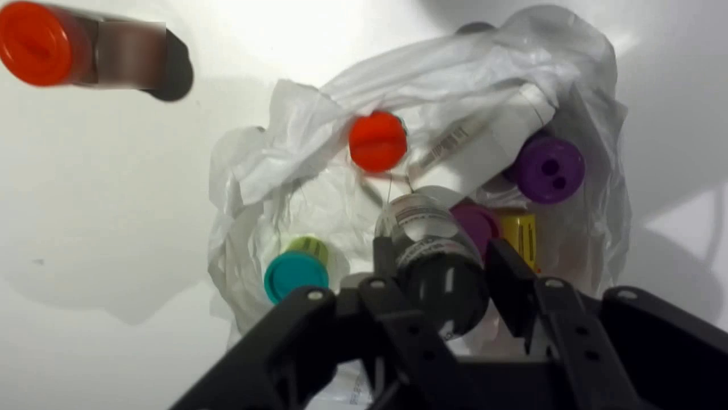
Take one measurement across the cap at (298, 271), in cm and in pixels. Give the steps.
True size ≈ 4.9 cm
Edges: (264, 283), (322, 264)
Size in the image = √((322 − 264)² + (283 − 264)²) = 61 px
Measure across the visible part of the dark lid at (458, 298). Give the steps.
True size ≈ 3.4 cm
Edges: (421, 258), (479, 321)
Size in the image = √((479 − 421)² + (321 − 258)²) = 86 px
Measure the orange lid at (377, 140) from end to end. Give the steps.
True size ≈ 4.4 cm
Edges: (377, 111), (377, 172)
Size in the image = 172 − 111 = 61 px
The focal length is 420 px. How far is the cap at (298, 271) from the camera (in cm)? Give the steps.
Depth = focal length × true size / size in the image = 420 × 4.9 / 61 = 33.7 cm
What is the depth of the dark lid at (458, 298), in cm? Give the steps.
Depth = focal length × true size / size in the image = 420 × 3.4 / 86 = 16.6 cm
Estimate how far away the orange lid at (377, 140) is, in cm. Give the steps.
Depth = focal length × true size / size in the image = 420 × 4.4 / 61 = 30.3 cm
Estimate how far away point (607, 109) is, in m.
0.264
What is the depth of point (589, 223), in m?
0.323
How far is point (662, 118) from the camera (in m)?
0.321
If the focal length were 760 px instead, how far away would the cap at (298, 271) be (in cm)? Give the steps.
Depth = focal length × true size / size in the image = 760 × 4.9 / 61 = 61.0 cm
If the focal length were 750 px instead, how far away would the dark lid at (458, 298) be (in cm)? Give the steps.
Depth = focal length × true size / size in the image = 750 × 3.4 / 86 = 29.7 cm
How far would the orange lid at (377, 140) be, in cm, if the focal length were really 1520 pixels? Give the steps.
Depth = focal length × true size / size in the image = 1520 × 4.4 / 61 = 109.6 cm
